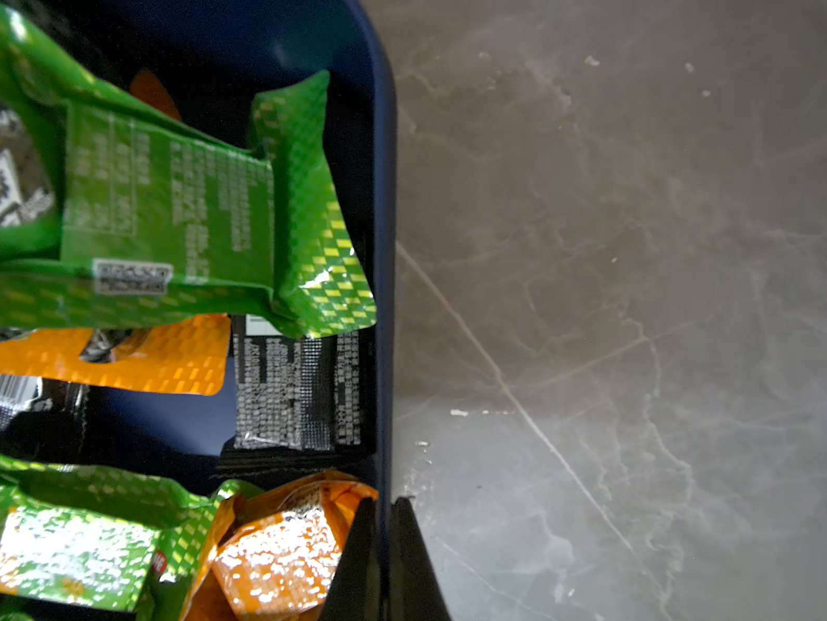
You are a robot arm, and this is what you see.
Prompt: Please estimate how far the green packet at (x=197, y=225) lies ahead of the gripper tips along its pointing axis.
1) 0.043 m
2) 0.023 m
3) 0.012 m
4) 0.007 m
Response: 2

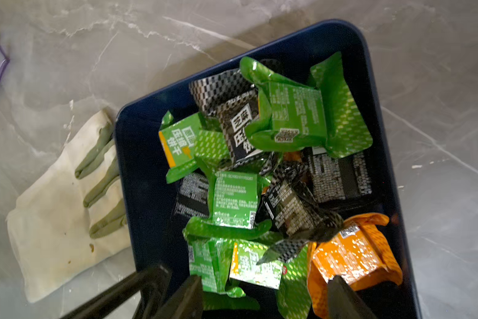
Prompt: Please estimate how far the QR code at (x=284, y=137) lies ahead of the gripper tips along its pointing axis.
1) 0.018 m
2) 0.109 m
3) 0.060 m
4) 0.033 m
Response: 3

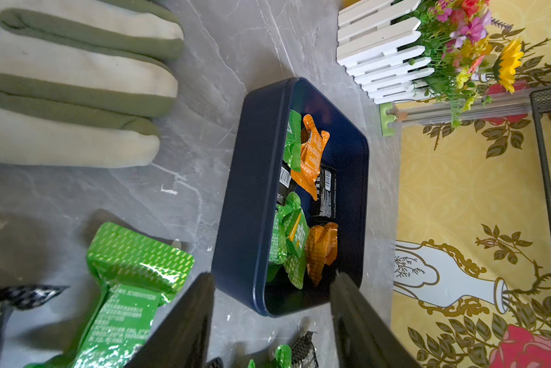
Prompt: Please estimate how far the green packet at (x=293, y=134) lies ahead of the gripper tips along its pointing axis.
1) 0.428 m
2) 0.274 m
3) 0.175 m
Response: 3

